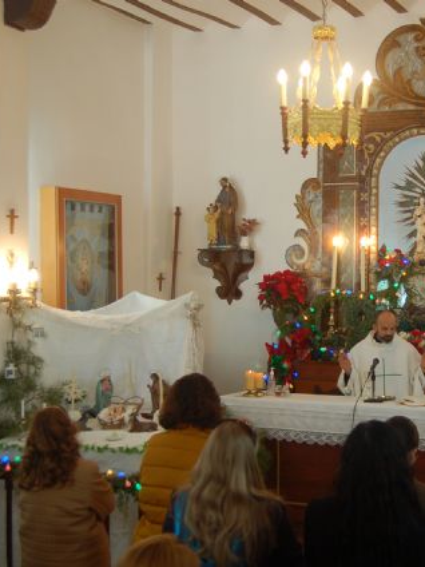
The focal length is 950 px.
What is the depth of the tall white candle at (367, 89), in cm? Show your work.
Opposite edges: (367, 70), (366, 108)
Physical span ≈ 32.5 cm
Span in pixels = √((367 - 366)² + (108 - 70)²) = 38 px
Distance from the camera = focal length × physical span / span in pixels = 950 × 32.5 / 38 = 812.5 cm
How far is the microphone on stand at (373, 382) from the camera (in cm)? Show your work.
Opposite edges: (376, 356), (372, 401)
Physical span ≈ 38.4 cm
Span in pixels = √((376 - 372)² + (401 - 356)²) = 45 px
Distance from the camera = focal length × physical span / span in pixels = 950 × 38.4 / 45 = 810.7 cm
